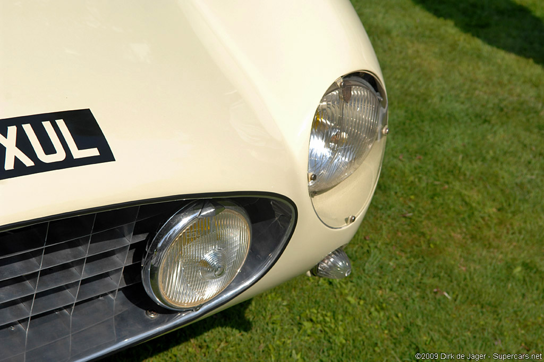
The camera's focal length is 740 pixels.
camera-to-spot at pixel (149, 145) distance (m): 0.927
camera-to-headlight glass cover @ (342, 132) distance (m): 1.091
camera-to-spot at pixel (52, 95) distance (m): 0.925
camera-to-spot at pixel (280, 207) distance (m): 1.037
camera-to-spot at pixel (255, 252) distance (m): 1.082
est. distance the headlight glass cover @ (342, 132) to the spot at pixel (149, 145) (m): 0.308
